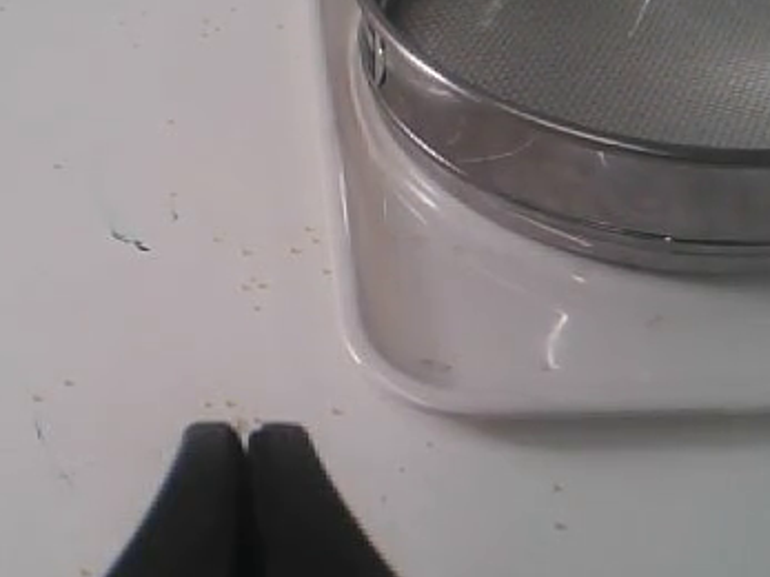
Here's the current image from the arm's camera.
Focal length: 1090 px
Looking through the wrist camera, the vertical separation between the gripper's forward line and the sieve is 0.5 centimeters up.
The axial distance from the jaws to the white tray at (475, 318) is 16.9 centimeters.
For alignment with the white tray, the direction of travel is right.
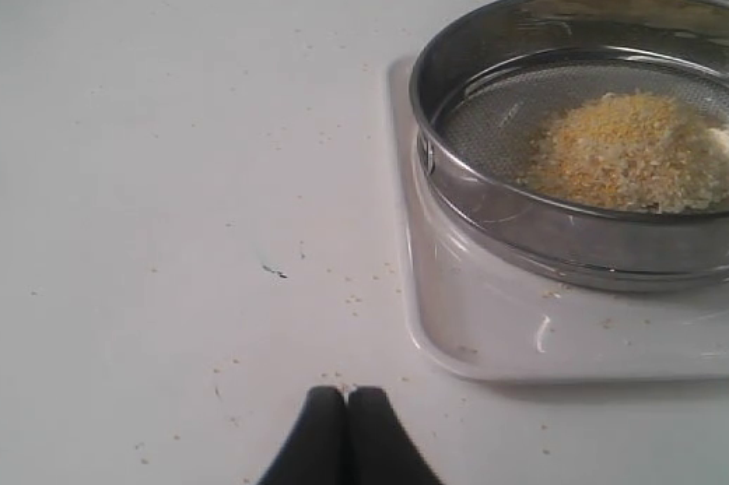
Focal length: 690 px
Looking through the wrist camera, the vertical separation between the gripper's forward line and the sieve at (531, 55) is 3.7 centimeters up.
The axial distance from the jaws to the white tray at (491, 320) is 16.9 centimeters.
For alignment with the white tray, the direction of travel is right.
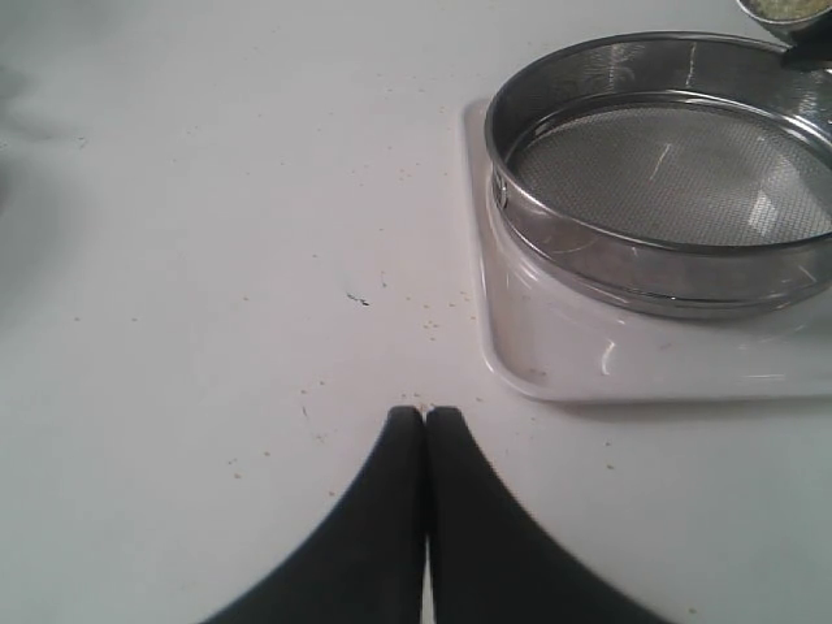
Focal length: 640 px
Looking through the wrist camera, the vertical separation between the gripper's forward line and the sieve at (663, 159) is 0.5 centimeters up.
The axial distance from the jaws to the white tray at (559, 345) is 16.9 centimeters.
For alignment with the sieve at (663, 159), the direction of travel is right.
